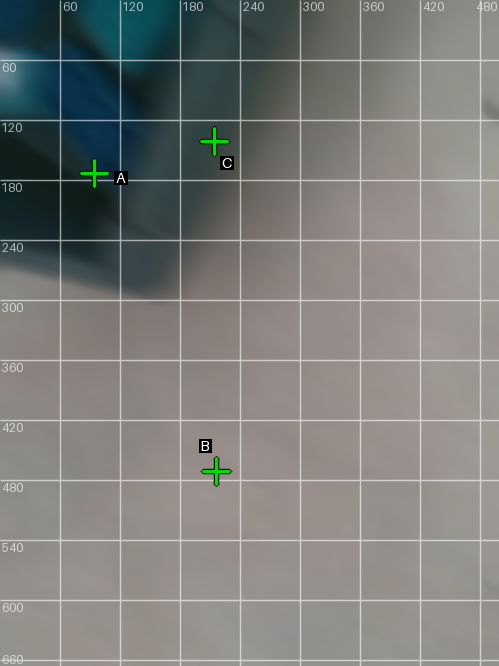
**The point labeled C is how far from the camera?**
Approx. 29.5 cm.

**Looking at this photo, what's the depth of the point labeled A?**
Approx. 37.2 cm.

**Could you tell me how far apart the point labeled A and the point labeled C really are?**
Approx. 10.1 cm.

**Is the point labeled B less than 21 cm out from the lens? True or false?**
False.

